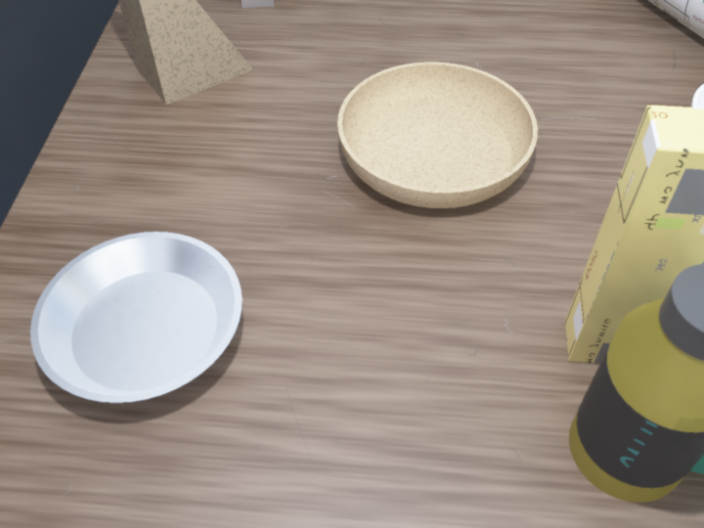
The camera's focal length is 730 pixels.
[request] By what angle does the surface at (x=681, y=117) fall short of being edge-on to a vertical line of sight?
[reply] 90°.
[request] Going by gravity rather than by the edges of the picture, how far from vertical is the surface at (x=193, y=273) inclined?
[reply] 38°.
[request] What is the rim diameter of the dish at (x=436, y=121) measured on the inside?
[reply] 4.2 inches.
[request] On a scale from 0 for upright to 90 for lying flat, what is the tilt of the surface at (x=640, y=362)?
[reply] 28°.
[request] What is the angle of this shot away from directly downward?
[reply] 39°.
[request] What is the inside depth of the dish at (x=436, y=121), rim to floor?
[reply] 0.8 inches.
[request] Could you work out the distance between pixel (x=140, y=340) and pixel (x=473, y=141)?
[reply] 8.7 inches.
